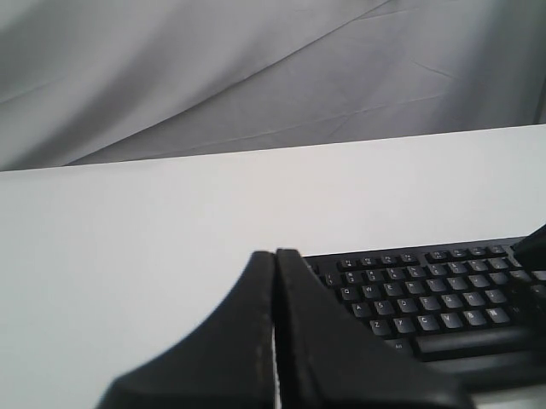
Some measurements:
Prompt: how far is it pixel (374, 274) to pixel (258, 92)
I need it in cm. A rough figure will do. Leave out the unit.
Response: 68

Prompt: Checking: how far is the keyboard at (426, 298) from my camera right now (cm)? A rough figure will do. Leave out the unit.
Response: 34

Prompt: Next, the distance between the keyboard at (426, 298) and pixel (310, 54). I need it in cm. A rough figure will do. Leave out the unit.
Response: 72

Prompt: Check whether pixel (293, 269) lies at a greater depth than pixel (136, 281).
Response: No

Prompt: Could you check which is nearer to the camera, pixel (374, 274) or pixel (258, 92)?
Response: pixel (374, 274)

